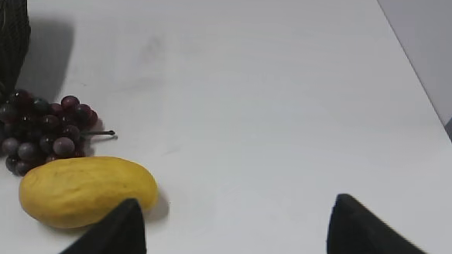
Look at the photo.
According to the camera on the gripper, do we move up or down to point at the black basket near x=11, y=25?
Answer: Go up.
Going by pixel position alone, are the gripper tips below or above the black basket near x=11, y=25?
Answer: The gripper tips appear below the black basket near x=11, y=25 in the frame.
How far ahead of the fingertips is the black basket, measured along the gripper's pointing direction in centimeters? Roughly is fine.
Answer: 37 cm.
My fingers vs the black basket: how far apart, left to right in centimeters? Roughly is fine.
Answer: Around 25 cm to the left.
